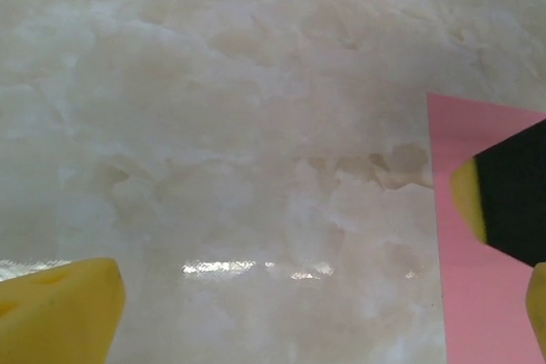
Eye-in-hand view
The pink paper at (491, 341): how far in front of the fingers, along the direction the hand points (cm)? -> The pink paper at (491, 341) lies ahead of the gripper tips, along the gripper axis, by 8.2 centimeters.
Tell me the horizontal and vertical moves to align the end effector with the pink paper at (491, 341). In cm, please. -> Relative to where the gripper currently aims, the pink paper at (491, 341) lies 9.2 centimeters right and 13.1 centimeters down.
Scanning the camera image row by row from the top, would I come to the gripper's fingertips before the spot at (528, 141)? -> No.
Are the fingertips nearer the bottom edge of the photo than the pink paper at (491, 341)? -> No.
